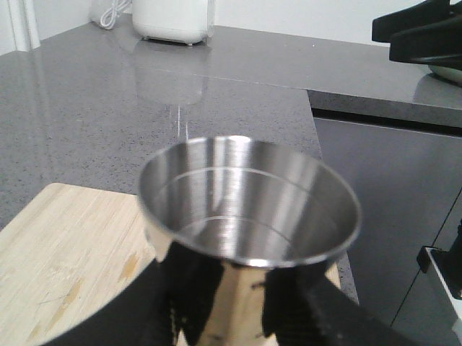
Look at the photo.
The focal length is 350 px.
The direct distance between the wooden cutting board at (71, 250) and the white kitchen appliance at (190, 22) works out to 0.755m.
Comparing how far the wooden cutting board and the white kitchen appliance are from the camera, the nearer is the wooden cutting board.
